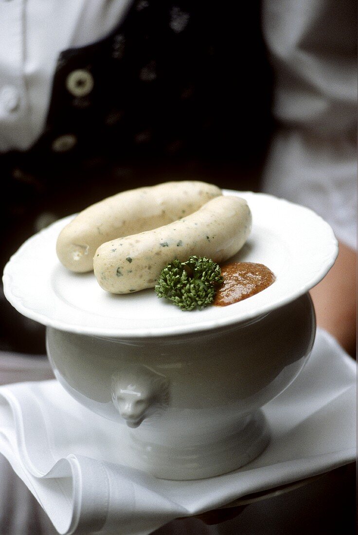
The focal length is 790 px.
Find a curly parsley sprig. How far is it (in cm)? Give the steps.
Location: (190, 282)
Edge pixels: (154, 289), (221, 276)
Apparent size = sqrt((221 - 154)**2 + (289 - 276)**2) = 68 px
True size ~ 4.0 cm
Distance from the camera = focal length * true size / apparent size = 790 * 4.0 / 68 = 46.5 cm
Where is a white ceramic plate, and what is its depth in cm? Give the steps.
Location: (155, 315)
Edge pixels: (14, 305), (335, 251)
Apparent size = sqrt((335 - 14)**2 + (305 - 251)**2) = 326 px
True size ~ 19.7 cm
Distance from the camera = focal length * true size / apparent size = 790 * 19.7 / 326 = 47.7 cm
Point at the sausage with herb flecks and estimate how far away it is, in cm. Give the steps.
Location: (128, 217)
Edge pixels: (56, 249), (213, 185)
Apparent size = sqrt((213 - 56)**2 + (249 - 185)**2) = 170 px
True size ~ 11.2 cm
Distance from the camera = focal length * true size / apparent size = 790 * 11.2 / 170 = 52.0 cm
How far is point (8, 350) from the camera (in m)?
0.763
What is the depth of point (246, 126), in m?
0.772
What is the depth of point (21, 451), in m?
0.527
